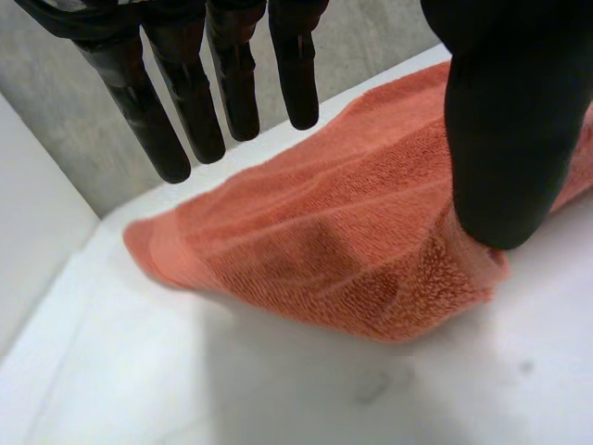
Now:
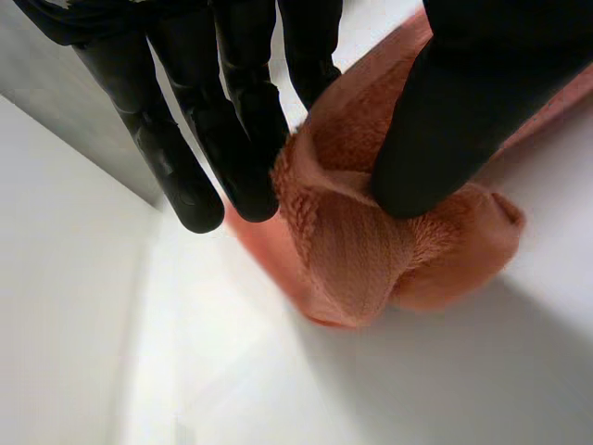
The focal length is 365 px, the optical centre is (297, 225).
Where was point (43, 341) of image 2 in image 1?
out of view
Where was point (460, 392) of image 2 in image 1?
out of view
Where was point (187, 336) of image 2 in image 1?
[57, 385]
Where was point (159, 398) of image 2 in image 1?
out of view
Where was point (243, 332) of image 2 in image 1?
[127, 402]
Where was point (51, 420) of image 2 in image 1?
out of view
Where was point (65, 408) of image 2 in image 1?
out of view
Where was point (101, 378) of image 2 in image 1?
out of view
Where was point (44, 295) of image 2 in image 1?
out of view
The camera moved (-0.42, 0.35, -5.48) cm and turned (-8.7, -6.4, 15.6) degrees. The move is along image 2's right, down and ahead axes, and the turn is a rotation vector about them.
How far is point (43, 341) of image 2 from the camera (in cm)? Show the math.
Match in image 1: out of view, so can't triangulate
Depth: about 33.3 cm
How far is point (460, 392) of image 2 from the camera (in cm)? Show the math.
Match in image 1: out of view, so can't triangulate
Depth: about 14.7 cm
